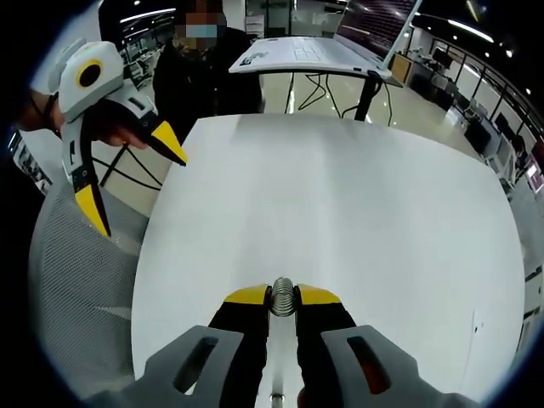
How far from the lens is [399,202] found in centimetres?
24.5

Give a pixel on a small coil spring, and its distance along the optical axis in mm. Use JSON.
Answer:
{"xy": [282, 297], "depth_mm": 101}

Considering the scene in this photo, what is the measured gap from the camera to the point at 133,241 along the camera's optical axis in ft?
0.669

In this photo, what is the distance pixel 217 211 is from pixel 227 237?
43 mm

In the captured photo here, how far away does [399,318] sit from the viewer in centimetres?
15.9

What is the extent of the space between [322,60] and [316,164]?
0.597 feet

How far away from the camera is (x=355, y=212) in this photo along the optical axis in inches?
9.36

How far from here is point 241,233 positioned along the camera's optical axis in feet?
0.728

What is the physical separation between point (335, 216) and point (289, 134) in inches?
7.15

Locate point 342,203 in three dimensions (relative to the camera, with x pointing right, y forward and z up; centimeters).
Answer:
(8.9, 24.4, 0.6)

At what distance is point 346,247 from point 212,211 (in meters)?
0.185

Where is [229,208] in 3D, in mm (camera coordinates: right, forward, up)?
(-68, 240, -1)

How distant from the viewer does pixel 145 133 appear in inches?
4.88

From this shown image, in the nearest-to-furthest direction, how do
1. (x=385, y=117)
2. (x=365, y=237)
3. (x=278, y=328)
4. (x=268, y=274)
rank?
1. (x=278, y=328)
2. (x=268, y=274)
3. (x=365, y=237)
4. (x=385, y=117)

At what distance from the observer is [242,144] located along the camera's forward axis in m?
0.306

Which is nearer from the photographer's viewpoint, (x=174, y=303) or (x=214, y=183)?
(x=174, y=303)

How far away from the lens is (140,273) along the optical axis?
0.187 metres

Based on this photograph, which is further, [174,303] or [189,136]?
[189,136]
